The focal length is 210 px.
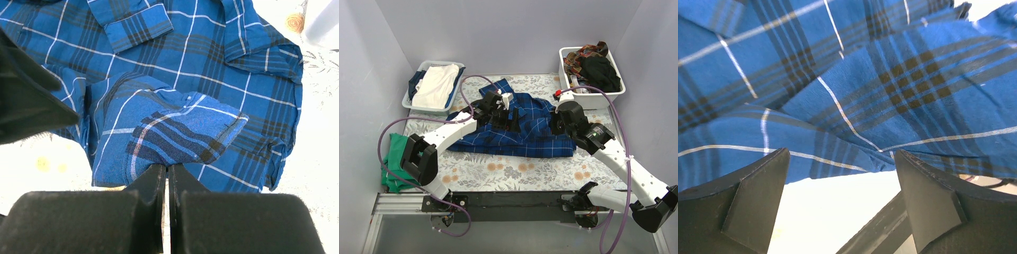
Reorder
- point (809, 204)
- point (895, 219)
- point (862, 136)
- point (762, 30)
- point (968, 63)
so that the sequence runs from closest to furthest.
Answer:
1. point (968, 63)
2. point (862, 136)
3. point (762, 30)
4. point (809, 204)
5. point (895, 219)

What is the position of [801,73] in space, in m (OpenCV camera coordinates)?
(-0.050, -0.067, 0.249)

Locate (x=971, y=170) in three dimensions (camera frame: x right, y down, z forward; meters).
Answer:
(0.108, 0.035, 0.174)

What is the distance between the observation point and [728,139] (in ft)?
0.614

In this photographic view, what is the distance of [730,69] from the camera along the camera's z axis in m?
0.212

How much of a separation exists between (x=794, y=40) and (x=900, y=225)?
38.8 centimetres

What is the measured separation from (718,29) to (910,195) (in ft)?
0.690

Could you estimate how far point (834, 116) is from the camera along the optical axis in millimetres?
200

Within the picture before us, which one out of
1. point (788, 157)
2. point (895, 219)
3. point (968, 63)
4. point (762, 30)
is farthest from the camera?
point (895, 219)

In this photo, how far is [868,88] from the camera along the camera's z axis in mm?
174

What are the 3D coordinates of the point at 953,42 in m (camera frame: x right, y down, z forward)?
(0.074, -0.059, 0.139)

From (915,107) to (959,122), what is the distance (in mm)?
33

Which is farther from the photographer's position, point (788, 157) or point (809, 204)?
point (809, 204)

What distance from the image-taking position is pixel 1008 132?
0.132 meters

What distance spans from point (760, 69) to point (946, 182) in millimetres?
212

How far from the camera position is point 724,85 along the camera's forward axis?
0.212 meters

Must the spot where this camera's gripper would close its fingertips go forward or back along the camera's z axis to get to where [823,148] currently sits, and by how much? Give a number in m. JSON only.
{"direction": "forward", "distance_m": 0.051}

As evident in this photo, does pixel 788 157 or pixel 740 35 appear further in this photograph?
pixel 740 35

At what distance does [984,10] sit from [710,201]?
0.514 m

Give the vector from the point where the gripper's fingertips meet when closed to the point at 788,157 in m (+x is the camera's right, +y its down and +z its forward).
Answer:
(-0.040, 0.004, 0.007)

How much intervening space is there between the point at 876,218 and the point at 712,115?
12.37 inches

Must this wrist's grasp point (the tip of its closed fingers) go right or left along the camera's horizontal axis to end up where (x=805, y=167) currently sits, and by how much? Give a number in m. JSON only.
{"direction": "left", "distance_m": 0.036}

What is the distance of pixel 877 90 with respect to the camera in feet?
0.559

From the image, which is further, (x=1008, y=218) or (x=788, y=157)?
(x=788, y=157)

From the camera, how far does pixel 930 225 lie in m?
0.090

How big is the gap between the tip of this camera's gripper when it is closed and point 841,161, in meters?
0.054

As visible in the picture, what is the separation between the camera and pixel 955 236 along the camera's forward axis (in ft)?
0.231
